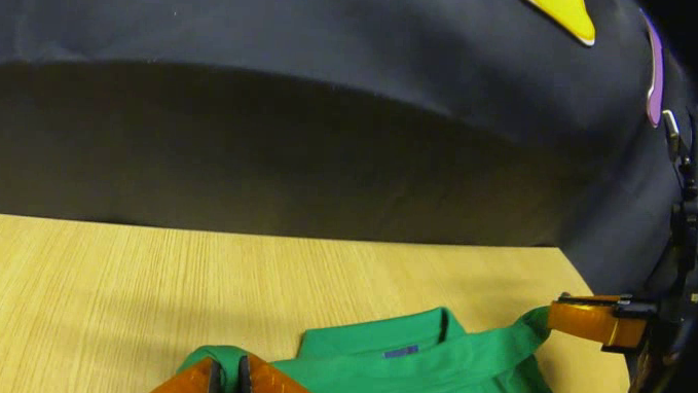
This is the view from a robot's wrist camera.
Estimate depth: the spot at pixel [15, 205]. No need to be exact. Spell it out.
seven inches
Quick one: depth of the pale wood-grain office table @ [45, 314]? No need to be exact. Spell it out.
five inches
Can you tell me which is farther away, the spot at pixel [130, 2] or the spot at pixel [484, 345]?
the spot at pixel [484, 345]
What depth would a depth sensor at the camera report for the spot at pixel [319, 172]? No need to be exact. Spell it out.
ten inches
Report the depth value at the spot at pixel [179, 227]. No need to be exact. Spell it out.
ten inches
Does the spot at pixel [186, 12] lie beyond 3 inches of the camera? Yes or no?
yes
